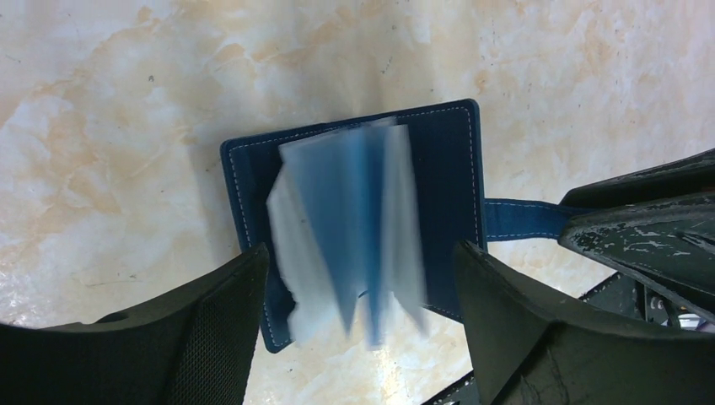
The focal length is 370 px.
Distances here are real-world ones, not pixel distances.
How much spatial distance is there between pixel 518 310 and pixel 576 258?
28.3 cm

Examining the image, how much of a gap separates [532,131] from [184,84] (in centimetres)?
23.5

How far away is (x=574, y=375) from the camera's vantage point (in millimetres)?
64

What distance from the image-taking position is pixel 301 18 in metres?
0.183

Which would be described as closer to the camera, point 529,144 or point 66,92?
point 66,92

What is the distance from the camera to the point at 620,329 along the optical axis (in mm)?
63

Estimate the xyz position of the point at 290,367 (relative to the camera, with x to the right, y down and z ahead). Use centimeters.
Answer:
(-4.2, 9.5, 20.8)

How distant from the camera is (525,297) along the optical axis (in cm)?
8.9

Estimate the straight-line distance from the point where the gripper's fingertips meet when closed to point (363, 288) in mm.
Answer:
51

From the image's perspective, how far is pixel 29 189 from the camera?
0.471ft

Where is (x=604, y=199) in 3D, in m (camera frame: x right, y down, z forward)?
(0.094, -0.001, 0.140)

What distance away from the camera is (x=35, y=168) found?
0.144 meters

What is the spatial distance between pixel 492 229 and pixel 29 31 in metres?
0.199

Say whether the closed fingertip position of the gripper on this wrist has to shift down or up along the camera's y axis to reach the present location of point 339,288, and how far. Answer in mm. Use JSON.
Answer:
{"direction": "down", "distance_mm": 25}

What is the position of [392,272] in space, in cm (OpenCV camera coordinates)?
(1.5, 3.6, 18.7)

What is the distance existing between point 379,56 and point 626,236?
14.9 centimetres

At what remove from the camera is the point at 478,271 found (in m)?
0.116

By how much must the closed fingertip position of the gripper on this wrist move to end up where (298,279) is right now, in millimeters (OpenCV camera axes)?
(-31, 18, 26)

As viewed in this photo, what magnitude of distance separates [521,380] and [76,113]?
0.184 metres

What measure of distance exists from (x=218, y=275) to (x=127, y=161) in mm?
89

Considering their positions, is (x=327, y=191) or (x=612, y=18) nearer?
(x=327, y=191)

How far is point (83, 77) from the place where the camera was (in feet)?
0.481

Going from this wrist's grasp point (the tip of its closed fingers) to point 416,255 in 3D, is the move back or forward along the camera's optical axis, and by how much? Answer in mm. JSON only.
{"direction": "forward", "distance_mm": 29}

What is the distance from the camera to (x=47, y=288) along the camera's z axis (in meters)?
0.151

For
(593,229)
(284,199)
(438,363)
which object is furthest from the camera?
(438,363)

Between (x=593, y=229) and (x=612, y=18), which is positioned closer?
(x=593, y=229)

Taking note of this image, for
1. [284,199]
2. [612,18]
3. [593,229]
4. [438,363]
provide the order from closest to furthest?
[593,229]
[284,199]
[438,363]
[612,18]
